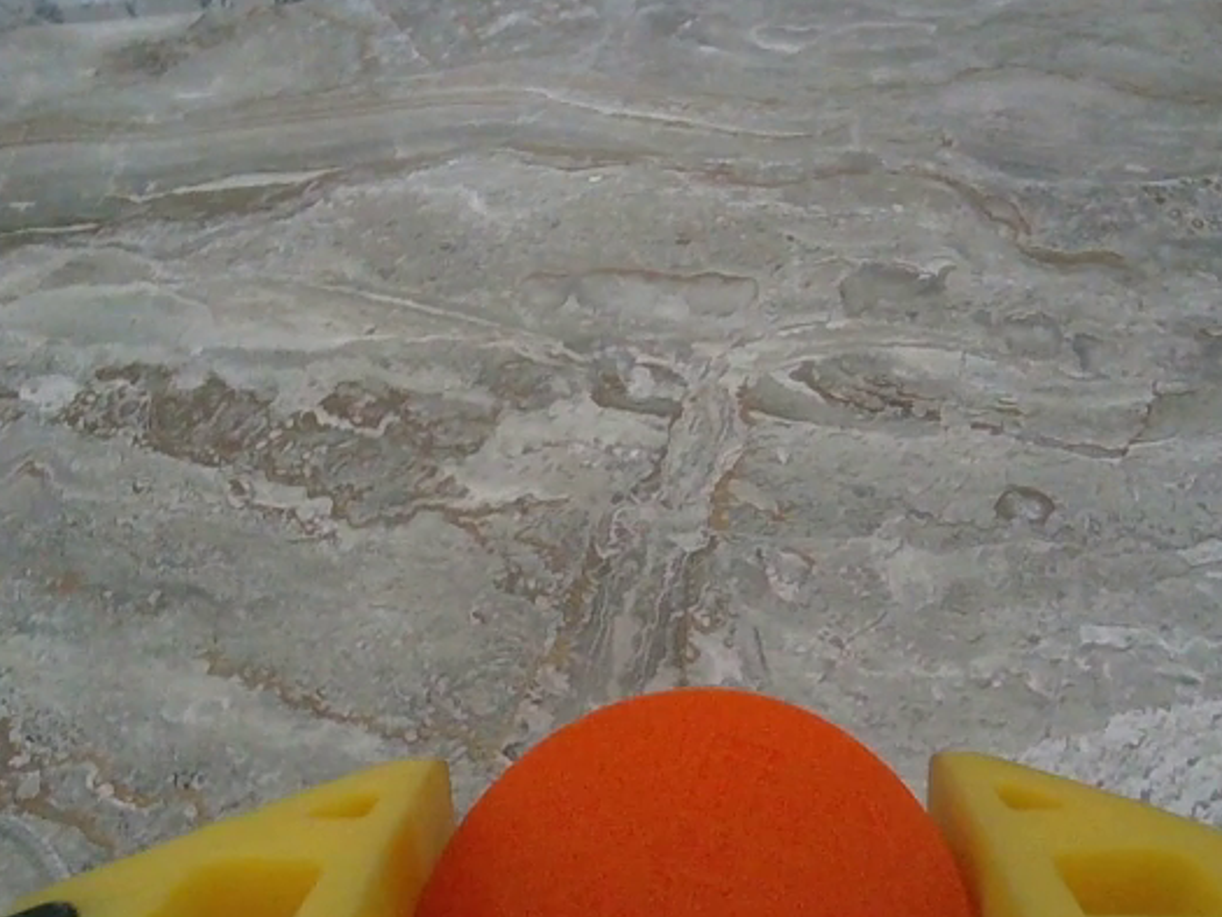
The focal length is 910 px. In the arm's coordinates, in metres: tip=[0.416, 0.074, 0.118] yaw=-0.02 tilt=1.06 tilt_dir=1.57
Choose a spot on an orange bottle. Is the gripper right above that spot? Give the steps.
Orange bottle: at (697, 869)
Spot straight below the gripper: (686, 808)
Error right in the image ~ 0.001 m
Error up in the image ~ -0.009 m
Image right, in the arm's axes = (cos(yaw), sin(yaw)) = (cos(-0.02), sin(-0.02)) = (1.000, -0.020)
Image up, in the arm's axes = (-sin(yaw), cos(yaw)) = (0.020, 1.000)
Move = error right * image right + error up * image up = 0.001 * (1.000, -0.020) + (-0.009) * (0.020, 1.000) = (0.001, -0.009) m
Target = tip + move = (0.416, 0.074) + (0.001, -0.009) = (0.417, 0.065) m
Distance to move = sqrt(0.001**2 + (-0.009)**2) = 0.009 m
Lined up (within 0.02 m)? 0.009 < 0.02, so yes
